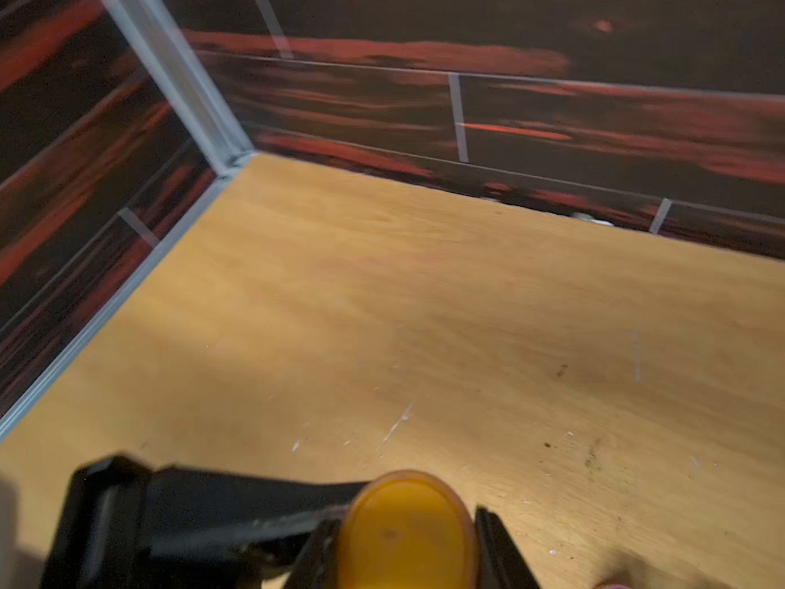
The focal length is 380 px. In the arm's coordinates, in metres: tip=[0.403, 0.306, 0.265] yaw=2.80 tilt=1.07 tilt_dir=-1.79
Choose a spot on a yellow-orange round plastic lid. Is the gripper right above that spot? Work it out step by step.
Yellow-orange round plastic lid: at (406, 563)
Spot straight below the gripper: (397, 537)
Offset right in the picture ≈ 0.003 m
Offset up in the picture ≈ -0.006 m
Picture right, in the arm's axes = (cos(yaw), sin(yaw)) = (cos(2.80), sin(2.80)) = (-0.942, 0.335)
Picture up, in the arm's axes = (-sin(yaw), cos(yaw)) = (-0.335, -0.942)
Move = offset right * picture right + offset up * picture up = 0.003 * (-0.942, 0.335) + (-0.006) * (-0.335, -0.942) = (-0.001, 0.007) m
Target = tip + move = (0.403, 0.306) + (-0.001, 0.007) = (0.402, 0.313) m
Distance to move = sqrt((-0.001)^2 + 0.007^2) = 0.007 m
Lined up (within 0.02 m)? 0.007 < 0.02, so yes
